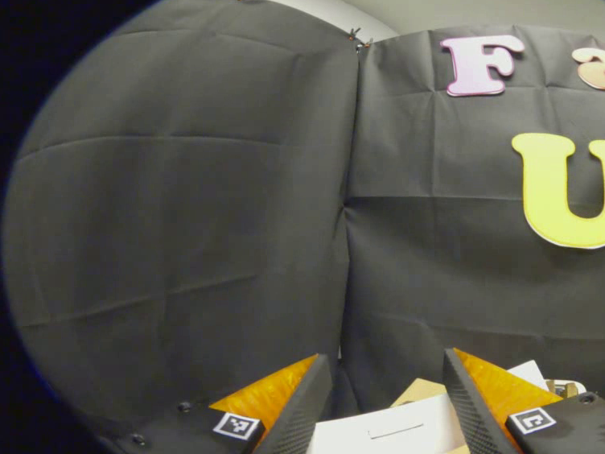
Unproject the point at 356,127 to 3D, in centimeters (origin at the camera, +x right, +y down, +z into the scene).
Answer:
(17.9, -42.6, 88.6)

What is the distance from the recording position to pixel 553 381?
8.00 inches

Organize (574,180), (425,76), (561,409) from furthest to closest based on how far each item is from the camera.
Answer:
(425,76) > (574,180) > (561,409)

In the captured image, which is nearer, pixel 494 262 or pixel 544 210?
pixel 544 210

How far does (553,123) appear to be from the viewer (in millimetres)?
371

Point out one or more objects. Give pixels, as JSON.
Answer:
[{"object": "raised lid", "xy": [383, 435]}]

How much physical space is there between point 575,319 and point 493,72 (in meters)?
0.859

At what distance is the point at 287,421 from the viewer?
0.248 feet

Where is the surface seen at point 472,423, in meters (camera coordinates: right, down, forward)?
(0.060, 0.092, 0.057)

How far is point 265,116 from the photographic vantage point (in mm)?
696

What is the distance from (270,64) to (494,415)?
3.091 ft

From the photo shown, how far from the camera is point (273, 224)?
731mm

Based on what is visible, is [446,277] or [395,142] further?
[395,142]

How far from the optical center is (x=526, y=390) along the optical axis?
0.057 m

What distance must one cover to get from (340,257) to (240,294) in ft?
1.228

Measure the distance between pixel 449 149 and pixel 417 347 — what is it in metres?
0.681

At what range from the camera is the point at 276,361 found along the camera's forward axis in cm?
71.1

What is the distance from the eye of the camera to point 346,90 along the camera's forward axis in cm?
87.1
